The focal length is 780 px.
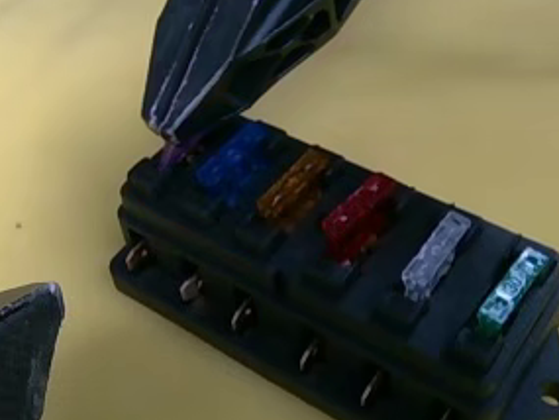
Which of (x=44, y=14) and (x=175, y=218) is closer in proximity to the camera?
(x=175, y=218)

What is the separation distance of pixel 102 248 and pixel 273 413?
5.9cm

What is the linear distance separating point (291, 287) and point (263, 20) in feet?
0.169

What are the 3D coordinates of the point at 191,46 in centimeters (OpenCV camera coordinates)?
(-1.7, -3.2, 15.2)

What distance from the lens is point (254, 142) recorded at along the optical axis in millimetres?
169

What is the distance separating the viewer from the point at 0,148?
205 mm

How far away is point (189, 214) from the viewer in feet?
0.529

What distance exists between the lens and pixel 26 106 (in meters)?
0.214

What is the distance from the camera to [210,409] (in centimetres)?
16.5

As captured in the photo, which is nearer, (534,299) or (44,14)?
(534,299)

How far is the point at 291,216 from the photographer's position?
0.525ft

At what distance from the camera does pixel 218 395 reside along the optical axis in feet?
0.548

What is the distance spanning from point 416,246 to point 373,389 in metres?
0.030

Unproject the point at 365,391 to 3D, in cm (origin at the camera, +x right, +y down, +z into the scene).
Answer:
(1.7, 3.6, 15.4)

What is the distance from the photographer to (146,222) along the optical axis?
0.168 meters

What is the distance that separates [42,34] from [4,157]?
52 mm

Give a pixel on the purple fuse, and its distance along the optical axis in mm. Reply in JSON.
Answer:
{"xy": [173, 154], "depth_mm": 167}
